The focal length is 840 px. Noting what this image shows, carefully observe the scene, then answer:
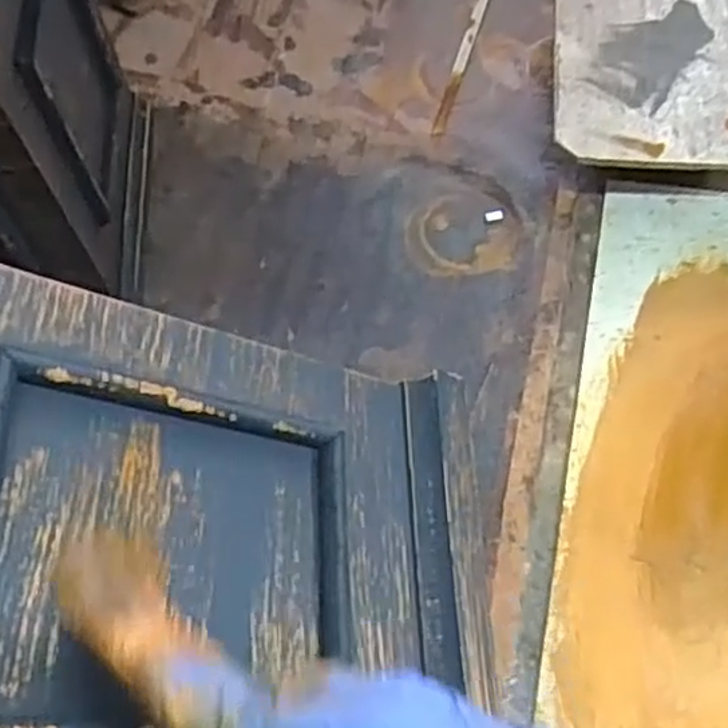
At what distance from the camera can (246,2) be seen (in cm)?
76.1

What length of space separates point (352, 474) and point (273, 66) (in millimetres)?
480

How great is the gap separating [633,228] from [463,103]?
18.1cm

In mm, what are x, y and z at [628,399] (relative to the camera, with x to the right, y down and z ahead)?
(180, 24, 563)

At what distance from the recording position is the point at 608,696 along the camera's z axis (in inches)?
18.82

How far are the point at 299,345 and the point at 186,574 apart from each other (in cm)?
32.5

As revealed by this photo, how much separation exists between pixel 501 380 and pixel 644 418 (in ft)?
0.328

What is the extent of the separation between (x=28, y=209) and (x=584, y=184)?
15.84 inches

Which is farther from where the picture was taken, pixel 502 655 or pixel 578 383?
pixel 578 383

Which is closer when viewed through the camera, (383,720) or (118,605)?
(383,720)

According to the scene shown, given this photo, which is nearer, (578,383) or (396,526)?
(396,526)

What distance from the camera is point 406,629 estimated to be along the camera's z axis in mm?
344

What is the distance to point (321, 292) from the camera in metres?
0.628

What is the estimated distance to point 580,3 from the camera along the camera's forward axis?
669mm

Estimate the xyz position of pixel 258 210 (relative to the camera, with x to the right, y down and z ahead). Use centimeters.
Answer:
(-8.1, -11.9, 66.2)

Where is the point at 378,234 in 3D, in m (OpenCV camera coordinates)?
(0.011, -0.098, 0.645)

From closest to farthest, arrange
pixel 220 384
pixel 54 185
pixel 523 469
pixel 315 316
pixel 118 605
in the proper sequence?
pixel 118 605
pixel 220 384
pixel 54 185
pixel 523 469
pixel 315 316

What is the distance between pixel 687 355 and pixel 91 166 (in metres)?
0.416

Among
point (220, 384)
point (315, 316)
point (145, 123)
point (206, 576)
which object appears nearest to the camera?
point (206, 576)

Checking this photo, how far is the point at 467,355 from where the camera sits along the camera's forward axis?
59.7 cm

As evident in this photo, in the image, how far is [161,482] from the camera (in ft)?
1.000

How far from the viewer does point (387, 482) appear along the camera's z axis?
37.0cm

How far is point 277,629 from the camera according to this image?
0.309 metres
